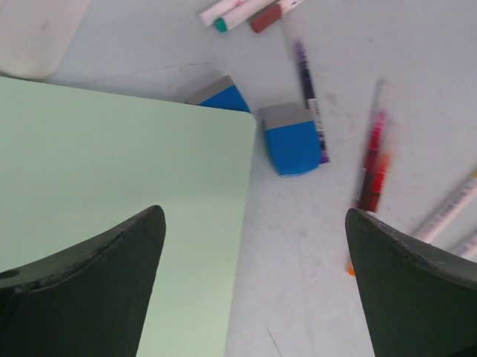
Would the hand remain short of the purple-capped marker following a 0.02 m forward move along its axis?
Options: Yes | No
Yes
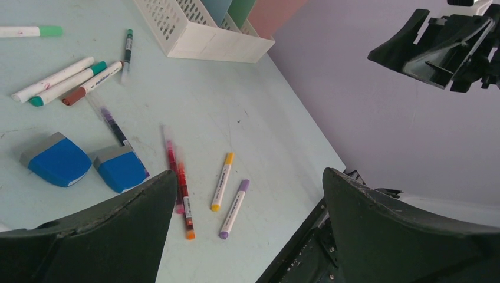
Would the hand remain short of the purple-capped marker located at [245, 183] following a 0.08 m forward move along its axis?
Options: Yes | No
Yes
